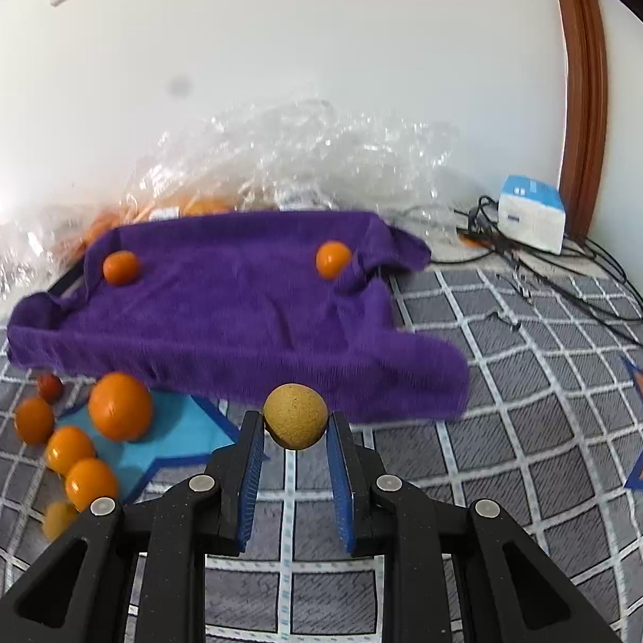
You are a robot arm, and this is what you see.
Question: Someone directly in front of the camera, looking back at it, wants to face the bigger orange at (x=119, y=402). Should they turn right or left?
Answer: right

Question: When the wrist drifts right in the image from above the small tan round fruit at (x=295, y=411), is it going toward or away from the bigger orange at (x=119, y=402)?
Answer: away from

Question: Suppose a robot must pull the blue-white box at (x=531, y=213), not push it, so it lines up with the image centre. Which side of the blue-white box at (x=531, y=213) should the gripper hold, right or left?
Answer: left

